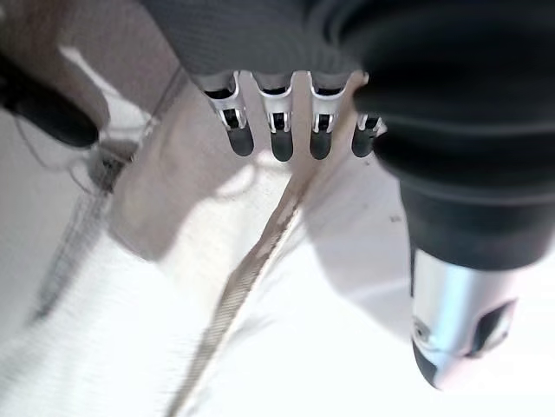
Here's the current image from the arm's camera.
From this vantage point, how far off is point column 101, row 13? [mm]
roughly 499 mm
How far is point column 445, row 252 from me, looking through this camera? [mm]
roughly 69 mm
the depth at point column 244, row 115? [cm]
roughly 15.5 cm
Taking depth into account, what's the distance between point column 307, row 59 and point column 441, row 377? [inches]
roughly 4.3 in
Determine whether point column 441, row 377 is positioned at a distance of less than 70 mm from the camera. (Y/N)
N
